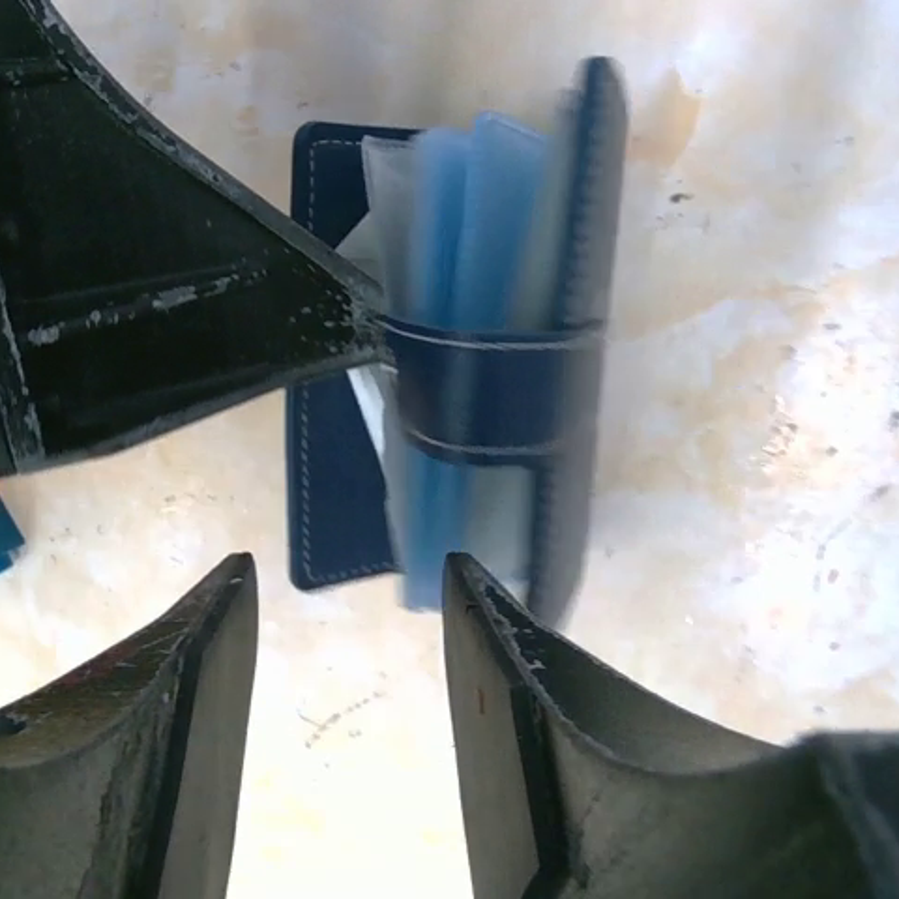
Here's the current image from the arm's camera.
**How much distance separates the camera from the card holder located at (x=501, y=388), in centimeters?**
15.4 centimeters

**If I wanted my jaws lined up with the card holder located at (x=501, y=388), how far would I slide sideways, in centimeters?**
right: 2.9 centimeters

